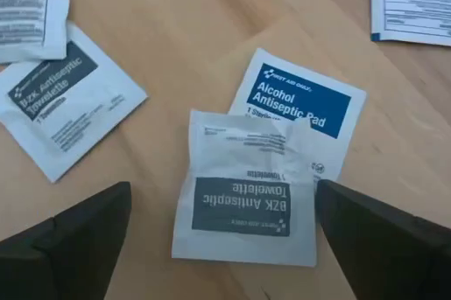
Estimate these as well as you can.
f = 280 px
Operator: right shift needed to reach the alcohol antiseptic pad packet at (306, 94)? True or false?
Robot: true
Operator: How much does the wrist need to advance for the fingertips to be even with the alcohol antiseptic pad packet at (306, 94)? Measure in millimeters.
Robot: 24 mm
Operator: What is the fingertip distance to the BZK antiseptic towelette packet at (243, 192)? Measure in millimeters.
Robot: 7 mm
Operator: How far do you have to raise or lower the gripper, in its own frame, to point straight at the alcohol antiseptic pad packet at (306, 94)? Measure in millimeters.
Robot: up 33 mm
